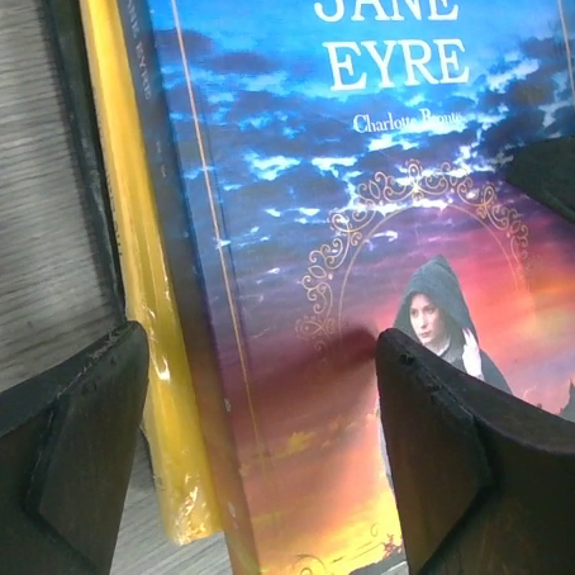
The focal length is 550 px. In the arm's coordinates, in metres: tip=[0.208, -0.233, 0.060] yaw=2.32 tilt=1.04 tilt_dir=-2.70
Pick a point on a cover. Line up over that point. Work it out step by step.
Cover: at (361, 84)
Where the gripper would land: (260, 340)
Offset right in the picture ≈ 0.022 m
Offset up in the picture ≈ 0.071 m
Picture right, in the arm's axes = (cos(yaw), sin(yaw)) = (cos(2.32), sin(2.32)) = (-0.681, 0.732)
Picture up, in the arm's axes = (-sin(yaw), cos(yaw)) = (-0.732, -0.681)
Move = offset right * picture right + offset up * picture up = 0.022 * (-0.681, 0.732) + 0.071 * (-0.732, -0.681) = (-0.067, -0.032) m
Goal = tip + move = (0.208, -0.233) + (-0.067, -0.032) = (0.141, -0.265) m
Distance to move = sqrt((-0.067)^2 + (-0.032)^2) = 0.074 m
Already lined up (within 0.02 m)? 0.074 >= 0.02, so no
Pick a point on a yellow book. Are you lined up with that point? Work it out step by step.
Yellow book: at (170, 419)
Where the gripper would land: (260, 340)
Offset right in the picture ≈ -0.020 m
Offset up in the picture ≈ -0.022 m
Picture right, in the arm's axes = (cos(yaw), sin(yaw)) = (cos(2.32), sin(2.32)) = (-0.681, 0.732)
Picture up, in the arm's axes = (-sin(yaw), cos(yaw)) = (-0.732, -0.681)
Move = offset right * picture right + offset up * picture up = -0.020 * (-0.681, 0.732) + (-0.022) * (-0.732, -0.681) = (0.030, 0.000) m
Goal = tip + move = (0.208, -0.233) + (0.030, 0.000) = (0.238, -0.233) m
Distance to move = sqrt(0.030^2 + 0.000^2) = 0.030 m
Lined up (within 0.02 m)? 0.030 >= 0.02, so no
